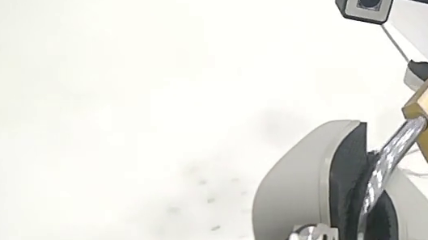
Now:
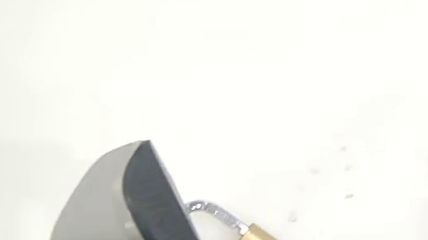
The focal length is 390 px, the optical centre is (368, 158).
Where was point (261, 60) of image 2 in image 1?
[98, 105]
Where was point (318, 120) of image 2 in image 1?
[171, 154]
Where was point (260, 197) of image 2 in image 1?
out of view
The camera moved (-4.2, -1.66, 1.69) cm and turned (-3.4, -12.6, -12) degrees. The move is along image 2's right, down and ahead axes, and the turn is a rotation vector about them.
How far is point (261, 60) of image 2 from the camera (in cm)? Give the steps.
Match in image 1: (98, 105)
Lens distortion: too large to triangulate
Estimated depth ≈ 31.8 cm
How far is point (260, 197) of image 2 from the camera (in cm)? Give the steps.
Match in image 1: out of view, so can't triangulate
Estimated depth ≈ 27.9 cm
